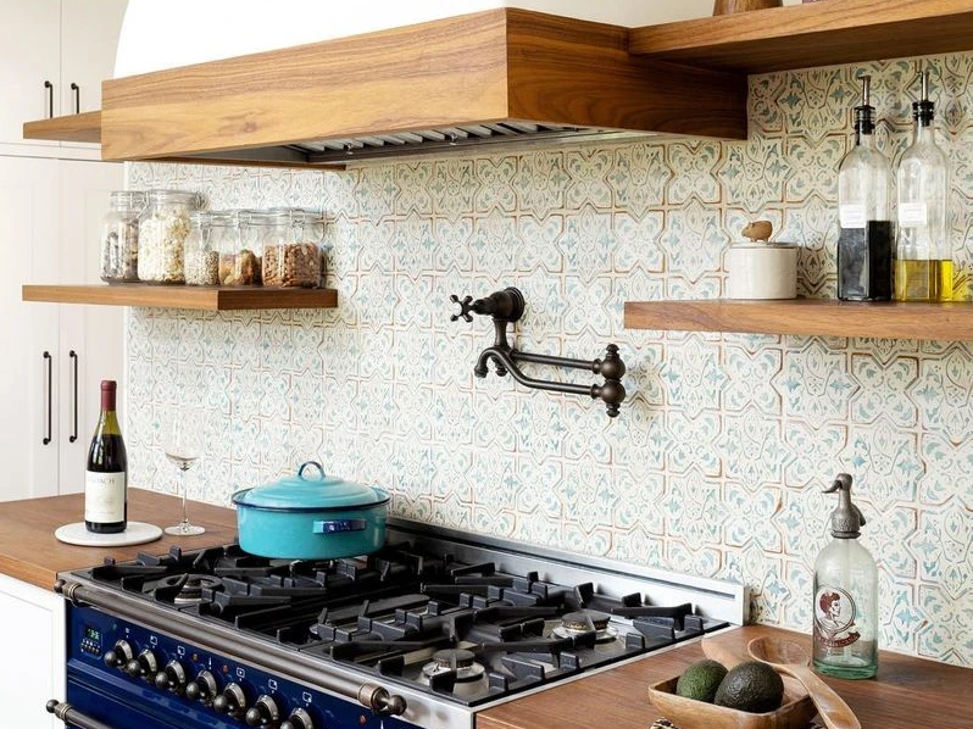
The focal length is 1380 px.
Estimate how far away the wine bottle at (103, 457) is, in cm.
278.8
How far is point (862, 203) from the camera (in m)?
1.843
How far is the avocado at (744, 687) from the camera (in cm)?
154.6
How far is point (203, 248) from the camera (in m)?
2.951
